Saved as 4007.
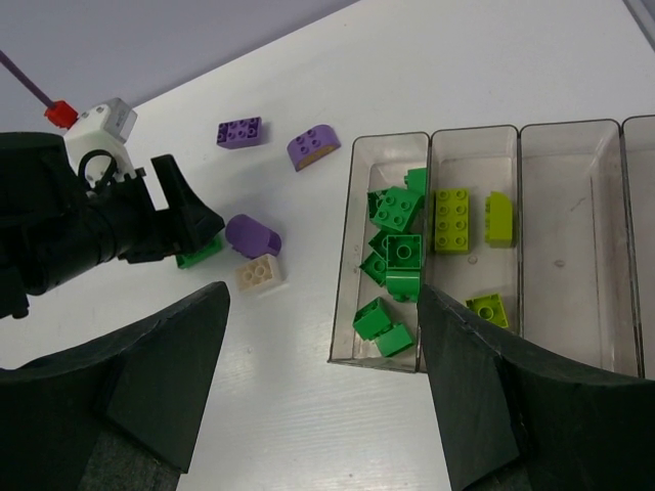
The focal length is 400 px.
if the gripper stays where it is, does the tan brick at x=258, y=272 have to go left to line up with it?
No.
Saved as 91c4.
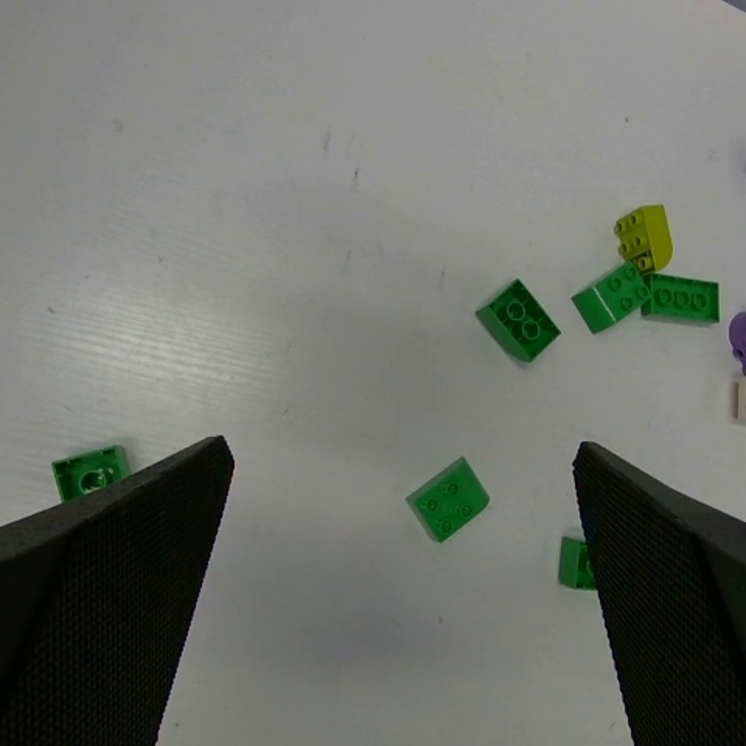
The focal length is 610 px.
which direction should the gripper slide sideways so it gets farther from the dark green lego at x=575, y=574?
Left.
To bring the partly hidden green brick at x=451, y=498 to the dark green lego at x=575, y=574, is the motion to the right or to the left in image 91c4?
Right.
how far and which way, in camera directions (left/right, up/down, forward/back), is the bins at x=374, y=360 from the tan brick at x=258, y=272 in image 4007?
Right: 12.4cm, down: 7.7cm and back: 8.2cm.
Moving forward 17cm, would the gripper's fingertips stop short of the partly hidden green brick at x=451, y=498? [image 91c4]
No.
